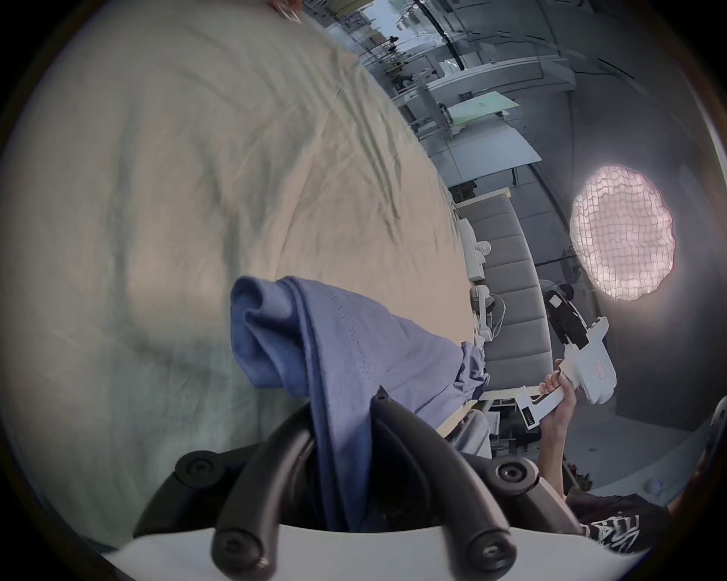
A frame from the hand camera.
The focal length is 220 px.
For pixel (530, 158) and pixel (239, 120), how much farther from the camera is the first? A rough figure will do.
About 1792mm further away.
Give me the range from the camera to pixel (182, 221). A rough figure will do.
98mm from the camera.
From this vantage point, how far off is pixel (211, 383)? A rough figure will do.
Maybe 97mm.
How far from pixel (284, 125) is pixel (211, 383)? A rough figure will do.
Roughly 250mm.
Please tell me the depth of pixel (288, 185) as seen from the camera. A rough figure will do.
177mm.
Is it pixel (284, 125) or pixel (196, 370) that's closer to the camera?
That would be pixel (196, 370).
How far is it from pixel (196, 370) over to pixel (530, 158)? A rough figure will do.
Looks like 3480mm.
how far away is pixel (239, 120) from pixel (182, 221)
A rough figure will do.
That's roughly 119mm.
